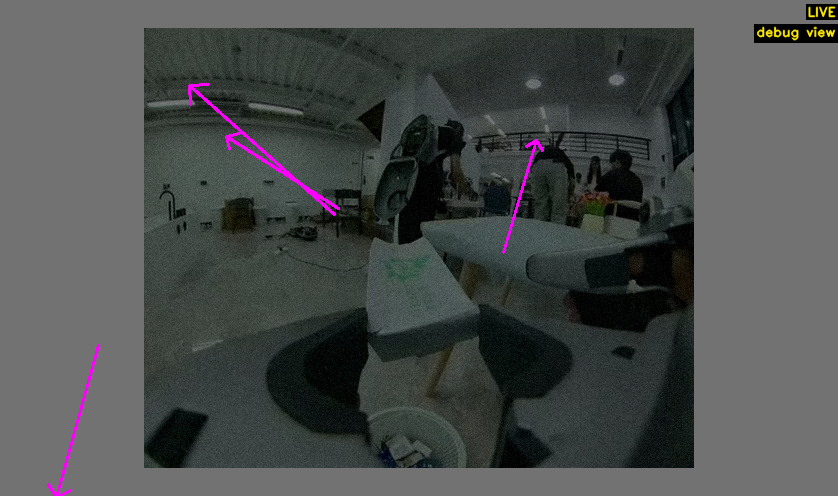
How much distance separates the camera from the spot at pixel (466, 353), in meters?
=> 0.84 m
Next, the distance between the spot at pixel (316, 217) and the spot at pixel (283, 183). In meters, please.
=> 1.26 m
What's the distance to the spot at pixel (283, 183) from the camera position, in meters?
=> 3.43 m
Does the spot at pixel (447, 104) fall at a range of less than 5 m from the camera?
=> yes
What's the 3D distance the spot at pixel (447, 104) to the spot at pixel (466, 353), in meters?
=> 4.77 m
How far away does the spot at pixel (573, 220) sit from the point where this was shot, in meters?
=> 1.60 m
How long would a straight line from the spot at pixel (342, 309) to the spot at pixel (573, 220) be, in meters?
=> 2.58 m
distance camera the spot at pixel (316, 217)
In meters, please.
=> 4.02 m
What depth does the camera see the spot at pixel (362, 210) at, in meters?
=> 3.19 m
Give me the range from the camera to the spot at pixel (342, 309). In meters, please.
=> 1.11 m
